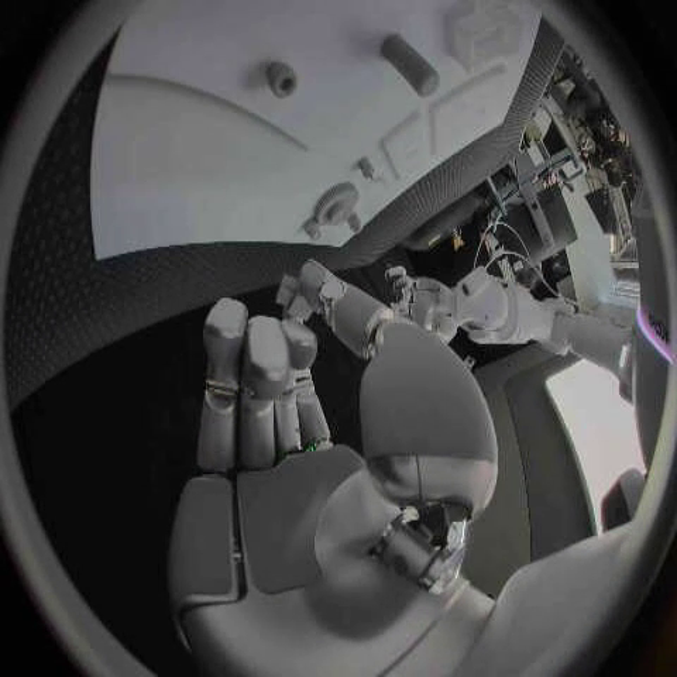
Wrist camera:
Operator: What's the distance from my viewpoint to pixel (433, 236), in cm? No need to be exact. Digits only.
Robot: 139
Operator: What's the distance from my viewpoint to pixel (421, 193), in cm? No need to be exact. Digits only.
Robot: 35
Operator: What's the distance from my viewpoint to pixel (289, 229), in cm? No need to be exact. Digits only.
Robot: 23
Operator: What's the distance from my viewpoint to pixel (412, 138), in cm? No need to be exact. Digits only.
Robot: 16
